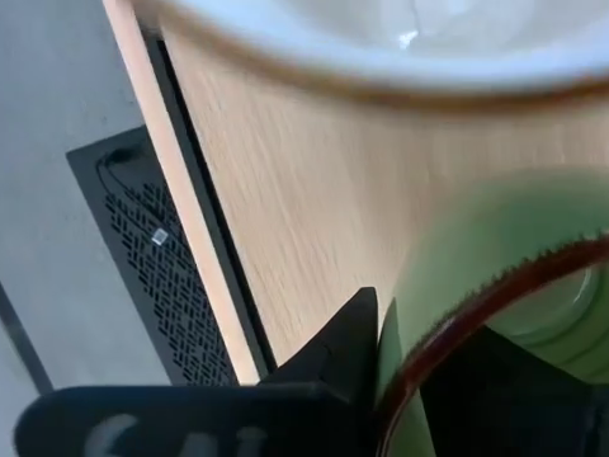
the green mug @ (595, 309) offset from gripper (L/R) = 70 mm to the right
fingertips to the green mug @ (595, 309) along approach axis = 22 mm
